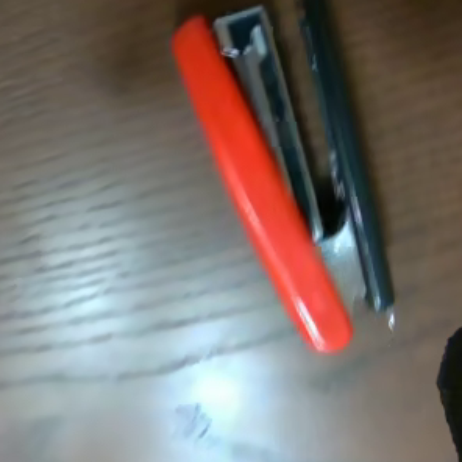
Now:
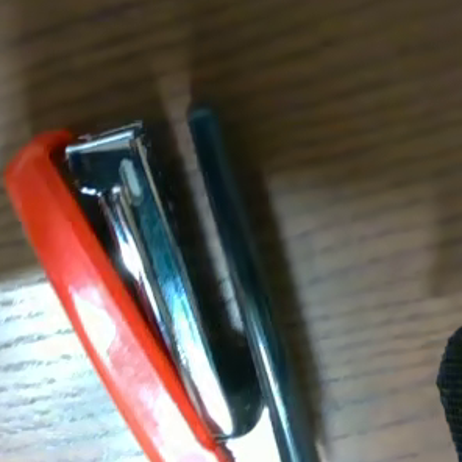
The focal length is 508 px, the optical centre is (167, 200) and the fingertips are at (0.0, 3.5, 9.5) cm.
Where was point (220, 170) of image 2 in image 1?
[322, 41]
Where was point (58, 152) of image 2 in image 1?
[210, 23]
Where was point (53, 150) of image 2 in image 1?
[206, 22]
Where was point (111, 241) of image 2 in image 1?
[244, 88]
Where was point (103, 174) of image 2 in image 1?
[239, 37]
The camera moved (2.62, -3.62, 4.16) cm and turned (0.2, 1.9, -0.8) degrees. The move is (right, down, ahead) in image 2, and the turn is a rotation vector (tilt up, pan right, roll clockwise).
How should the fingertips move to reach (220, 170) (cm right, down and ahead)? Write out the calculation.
In image 1: (322, 41)
Lens distortion: small
With the camera's turn undone = (322, 41) rotated by (-0.2, -1.9, 0.8) degrees = (306, 46)
Disparity in y = 46 − 170 = -124 px
Pixels from centre = 46 − 200 = -154 px
Depth = (focal length × move down − pixels from centre × move ahead) ÷ disparity = (508 × (-3.62) − (-154) × 4.16) ÷ (-124) = (-1838.96 − (-640.64)) ÷ (-124) = -1198.32 ÷ (-124) = 9.7 cm
Right of the camera = (x − centre x) × depth ÷ focal length = (220 − 167) × 9.7 ÷ 508 = 1.0 cm
Down from the camera = (y − centre y) × depth ÷ focal length = (170 − 200) × 9.7 ÷ 508 = -0.6 cm
Offset = (right, down, depth) − fingertips = (1.0, -0.6, 9.7) − (0.0, 3.5, 9.5) = (1.0, -4.1, 0.2) cm
Would closing now pinch that exact spot? no
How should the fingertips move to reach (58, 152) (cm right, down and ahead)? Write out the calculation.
In image 1: (210, 23)
Lens distortion: small
With the camera's turn undone = (210, 23) rotated by (-0.2, -1.9, 0.8) degrees = (195, 26)
Disparity in x = 195 − 58 = 137 px
Pixels from centre = 195 − 167 = 28 px
Depth = (focal length × move right − pixels from centre × move ahead) ÷ disparity = (508 × 2.62 − 28 × 4.16) ÷ 137 = (1330.96 − 116.48) ÷ 137 = 1214.48 ÷ 137 = 8.9 cm
Right of the camera = (x − centre x) × depth ÷ focal length = (58 − 167) × 8.9 ÷ 508 = -1.9 cm
Down from the camera = (y − centre y) × depth ÷ focal length = (152 − 200) × 8.9 ÷ 508 = -0.8 cm
Offset = (right, down, depth) − fingertips = (-1.9, -0.8, 8.9) − (0.0, 3.5, 9.5) = (-1.9, -4.3, -0.6) cm
Would closing now pinch that exact spot? no
